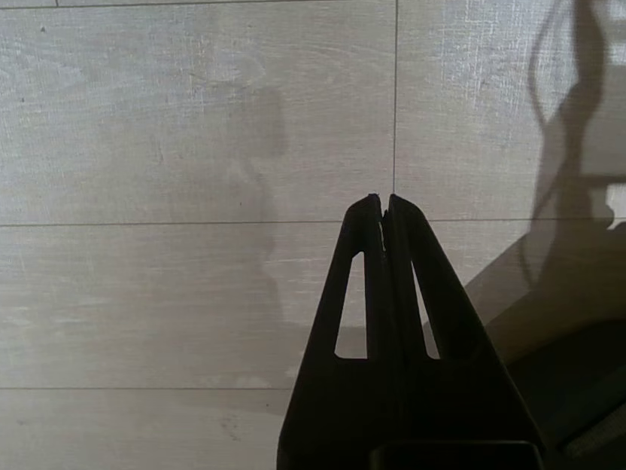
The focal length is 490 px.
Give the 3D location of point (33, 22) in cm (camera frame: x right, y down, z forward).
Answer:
(-23.7, -18.2, 42.7)

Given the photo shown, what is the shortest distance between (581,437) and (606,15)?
0.330 m

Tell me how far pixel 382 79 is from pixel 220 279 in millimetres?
250

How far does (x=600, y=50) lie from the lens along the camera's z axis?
1.300 ft

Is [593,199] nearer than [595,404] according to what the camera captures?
No

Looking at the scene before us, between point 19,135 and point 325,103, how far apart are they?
286 mm

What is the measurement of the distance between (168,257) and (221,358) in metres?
0.127

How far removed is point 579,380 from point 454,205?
0.633 feet

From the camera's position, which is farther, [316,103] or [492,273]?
[492,273]

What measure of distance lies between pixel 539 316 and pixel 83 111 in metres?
0.484

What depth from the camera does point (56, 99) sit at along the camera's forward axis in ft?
1.474

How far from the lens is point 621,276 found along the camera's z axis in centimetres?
46.9

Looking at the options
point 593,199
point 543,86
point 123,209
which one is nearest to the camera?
point 543,86

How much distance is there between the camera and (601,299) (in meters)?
0.479

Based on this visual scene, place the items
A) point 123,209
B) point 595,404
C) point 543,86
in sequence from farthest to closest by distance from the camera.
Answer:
point 123,209 → point 543,86 → point 595,404

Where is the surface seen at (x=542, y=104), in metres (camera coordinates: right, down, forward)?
(0.203, -0.115, 0.416)

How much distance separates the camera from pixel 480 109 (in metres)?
0.422

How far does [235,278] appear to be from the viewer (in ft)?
1.646

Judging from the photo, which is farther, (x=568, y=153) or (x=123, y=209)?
(x=123, y=209)

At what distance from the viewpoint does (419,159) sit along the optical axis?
1.451 feet

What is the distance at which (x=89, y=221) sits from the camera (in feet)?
1.612

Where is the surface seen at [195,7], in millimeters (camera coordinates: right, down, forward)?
(-97, -190, 412)

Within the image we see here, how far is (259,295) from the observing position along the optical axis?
50.7cm
